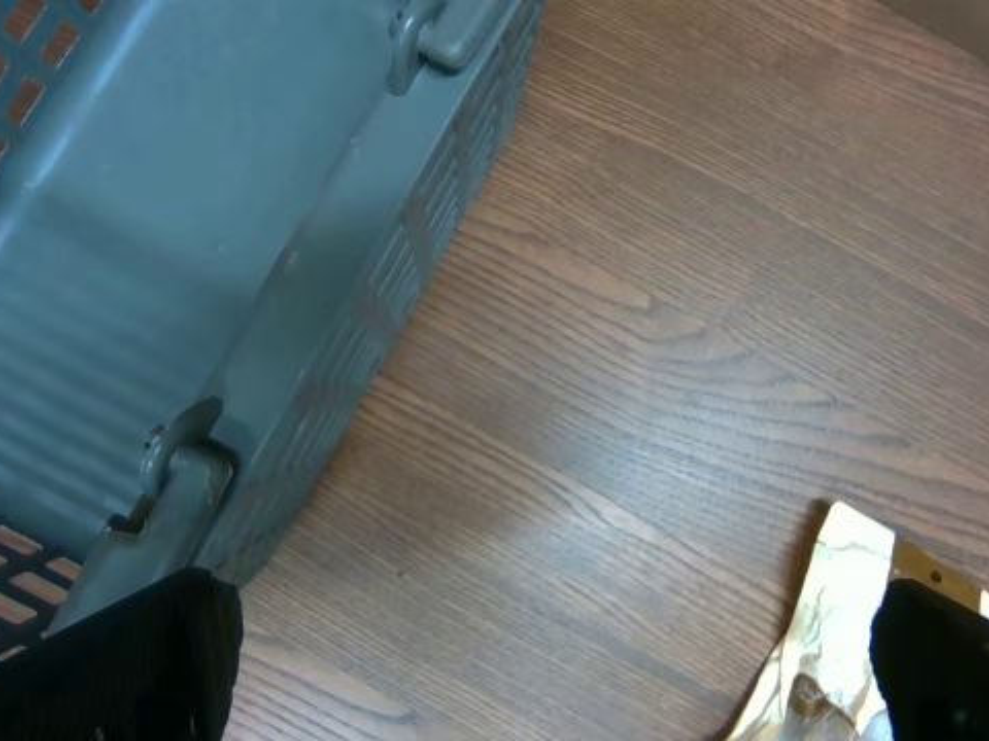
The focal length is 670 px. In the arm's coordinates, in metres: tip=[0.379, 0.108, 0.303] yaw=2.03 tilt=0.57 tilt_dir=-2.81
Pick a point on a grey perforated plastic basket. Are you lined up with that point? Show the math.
Grey perforated plastic basket: at (188, 167)
Where the gripper would land: (507, 483)
Offset right in the image ≈ -0.195 m
Offset up in the image ≈ 0.187 m
Image right, in the arm's axes = (cos(yaw), sin(yaw)) = (cos(2.03), sin(2.03)) = (-0.443, 0.896)
Image up, in the arm's axes = (-sin(yaw), cos(yaw)) = (-0.896, -0.443)
Move = offset right * image right + offset up * image up = -0.195 * (-0.443, 0.896) + 0.187 * (-0.896, -0.443) = (-0.081, -0.258) m
Target = tip + move = (0.379, 0.108) + (-0.081, -0.258) = (0.298, -0.150) m
Length of the move = sqrt((-0.081)^2 + (-0.258)^2) = 0.270 m
Lined up (within 0.02 m)? 0.270 >= 0.02, so no
